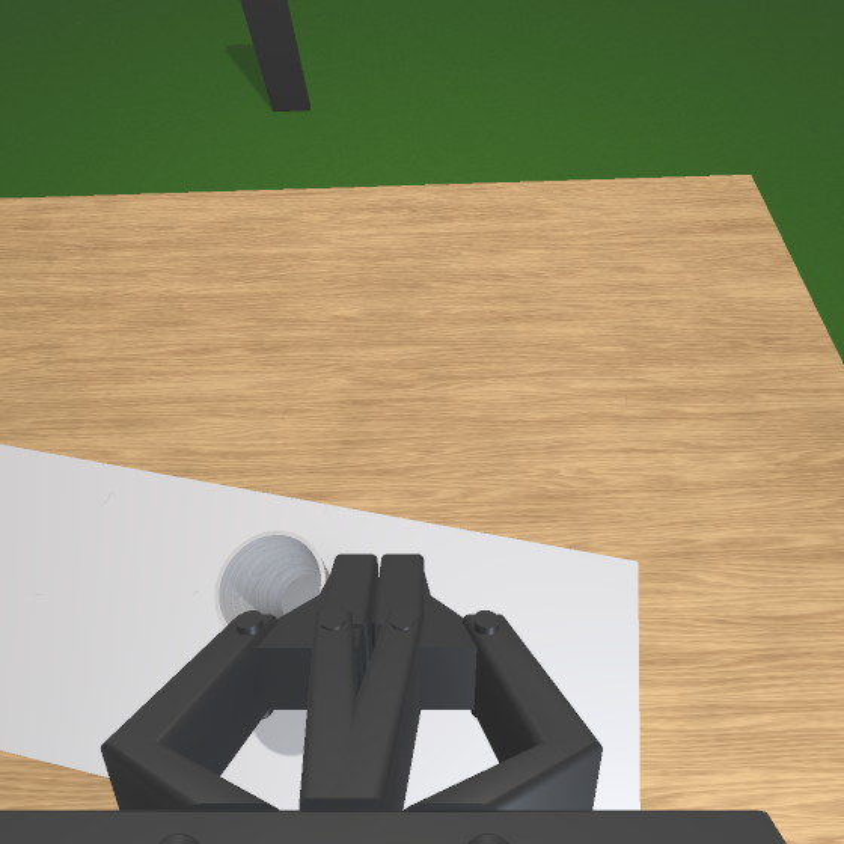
What left-right shift would put the TCP in line with the cup (cm)? Format: JSON Use signs: + is right.
=> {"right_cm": -11.2}
gripper has to go left to reach the surface at x=33, y=731? Format: JSON
=> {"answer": true}
How deep is the cup relative to the fingertips, in the gripper's pointing direction (cm)? Format: JSON
=> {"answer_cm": 22.1}
With respect to the TCP, which is closer, the surface at x=267, y=773 or the surface at x=805, y=672? Format: JSON
=> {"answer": "surface at x=267, y=773"}
